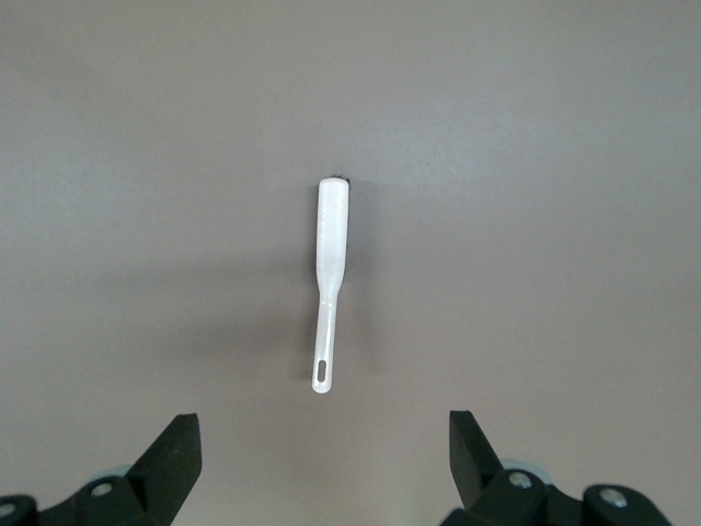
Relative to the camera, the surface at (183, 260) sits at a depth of 600mm.
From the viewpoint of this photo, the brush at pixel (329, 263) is 544mm away.
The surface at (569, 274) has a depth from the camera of 593mm.
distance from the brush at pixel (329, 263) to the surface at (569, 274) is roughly 338mm
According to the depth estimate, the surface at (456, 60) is 549mm from the camera.
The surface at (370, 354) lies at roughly 618mm from the camera.
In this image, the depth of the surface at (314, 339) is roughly 614mm.
